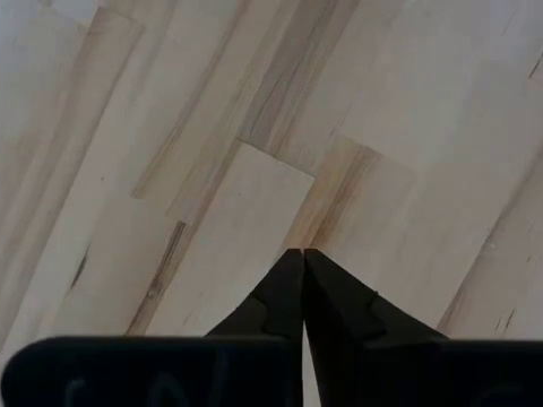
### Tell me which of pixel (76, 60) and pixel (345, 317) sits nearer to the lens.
Pixel (345, 317).

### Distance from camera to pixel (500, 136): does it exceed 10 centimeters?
Yes.

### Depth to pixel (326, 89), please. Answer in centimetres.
18.3 centimeters.

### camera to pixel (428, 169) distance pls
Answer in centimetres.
18.2 centimeters.

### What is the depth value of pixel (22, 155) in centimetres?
19.2 centimeters.

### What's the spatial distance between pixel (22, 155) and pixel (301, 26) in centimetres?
15.9 centimeters.

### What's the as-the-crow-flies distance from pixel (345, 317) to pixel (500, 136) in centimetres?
16.1 centimeters.

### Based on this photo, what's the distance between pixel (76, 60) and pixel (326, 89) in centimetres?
12.8 centimeters.

